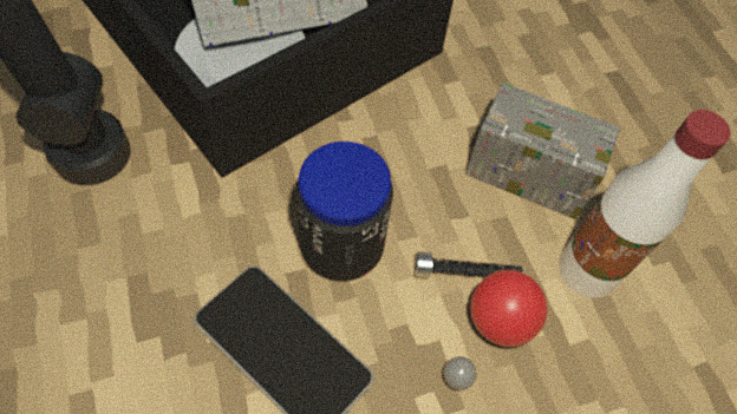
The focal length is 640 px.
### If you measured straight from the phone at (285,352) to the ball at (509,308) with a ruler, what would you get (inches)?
about 7.7 inches

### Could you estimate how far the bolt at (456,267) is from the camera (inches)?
about 23.4 inches

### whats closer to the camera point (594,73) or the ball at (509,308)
the ball at (509,308)

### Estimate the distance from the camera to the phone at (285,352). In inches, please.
about 21.9 inches

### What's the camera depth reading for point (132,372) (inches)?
about 21.6 inches

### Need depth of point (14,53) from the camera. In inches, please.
about 19.5 inches

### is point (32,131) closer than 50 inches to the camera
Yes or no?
yes

